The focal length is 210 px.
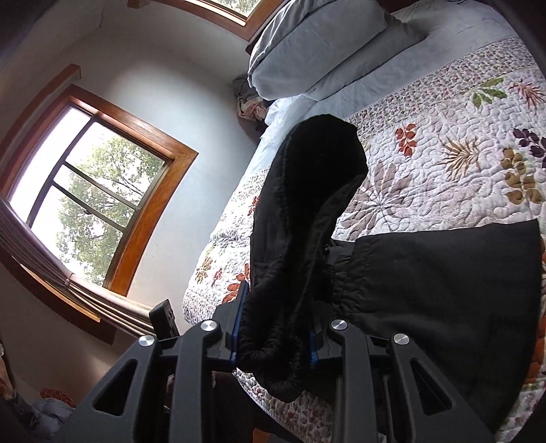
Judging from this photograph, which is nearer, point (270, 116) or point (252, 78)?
point (252, 78)

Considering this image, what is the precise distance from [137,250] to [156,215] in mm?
290

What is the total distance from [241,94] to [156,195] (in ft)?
4.214

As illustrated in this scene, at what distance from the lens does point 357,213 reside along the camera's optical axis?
366 mm

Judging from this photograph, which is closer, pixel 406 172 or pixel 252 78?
pixel 406 172

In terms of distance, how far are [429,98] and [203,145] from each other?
5.514 ft

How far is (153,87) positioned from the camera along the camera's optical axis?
4.454ft

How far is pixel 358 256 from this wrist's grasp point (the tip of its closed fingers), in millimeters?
132

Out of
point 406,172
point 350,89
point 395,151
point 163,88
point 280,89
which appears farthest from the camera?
point 163,88

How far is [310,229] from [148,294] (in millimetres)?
1502

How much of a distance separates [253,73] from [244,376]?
1.085 metres

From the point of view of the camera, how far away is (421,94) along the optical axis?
1.028ft

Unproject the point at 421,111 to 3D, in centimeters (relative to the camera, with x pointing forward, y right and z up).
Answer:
(30.7, 31.6, 25.9)

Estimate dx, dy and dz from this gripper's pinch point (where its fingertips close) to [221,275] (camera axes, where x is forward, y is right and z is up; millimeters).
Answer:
(543, -172, -107)

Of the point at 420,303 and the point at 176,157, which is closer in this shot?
the point at 420,303

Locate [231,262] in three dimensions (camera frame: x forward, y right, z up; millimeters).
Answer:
(681, -137, -100)

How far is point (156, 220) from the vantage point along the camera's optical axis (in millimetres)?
1352

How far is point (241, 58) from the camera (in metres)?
1.493

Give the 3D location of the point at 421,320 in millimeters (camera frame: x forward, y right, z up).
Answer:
(135, 128, -75)

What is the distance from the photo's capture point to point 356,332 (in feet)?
0.228

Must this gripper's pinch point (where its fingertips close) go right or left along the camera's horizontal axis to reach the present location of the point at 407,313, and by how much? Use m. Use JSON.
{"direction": "right", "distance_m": 0.119}

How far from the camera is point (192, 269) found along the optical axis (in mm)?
1453

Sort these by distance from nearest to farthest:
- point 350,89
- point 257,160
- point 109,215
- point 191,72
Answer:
1. point 350,89
2. point 257,160
3. point 109,215
4. point 191,72

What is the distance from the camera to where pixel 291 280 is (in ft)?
0.306

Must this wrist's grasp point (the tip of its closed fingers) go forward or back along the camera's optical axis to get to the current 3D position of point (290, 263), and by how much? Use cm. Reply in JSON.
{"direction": "back", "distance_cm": 3.5}

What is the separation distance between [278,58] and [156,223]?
1289 mm

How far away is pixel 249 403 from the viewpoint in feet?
1.066
